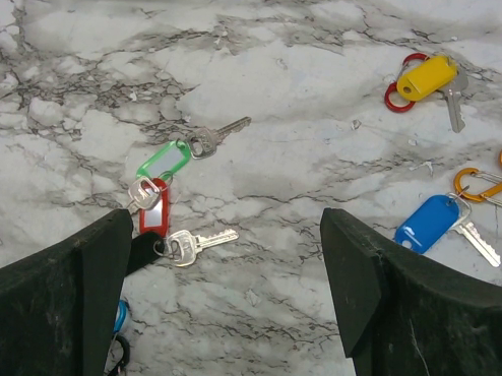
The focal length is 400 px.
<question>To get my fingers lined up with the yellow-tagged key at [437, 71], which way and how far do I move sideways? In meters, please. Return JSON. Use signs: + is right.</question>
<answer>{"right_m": 0.149}</answer>
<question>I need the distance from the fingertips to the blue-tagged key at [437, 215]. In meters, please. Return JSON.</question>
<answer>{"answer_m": 0.174}</answer>
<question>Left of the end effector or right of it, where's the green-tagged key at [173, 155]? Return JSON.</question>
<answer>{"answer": "left"}</answer>
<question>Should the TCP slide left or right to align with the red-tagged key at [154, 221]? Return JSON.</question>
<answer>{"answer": "left"}</answer>
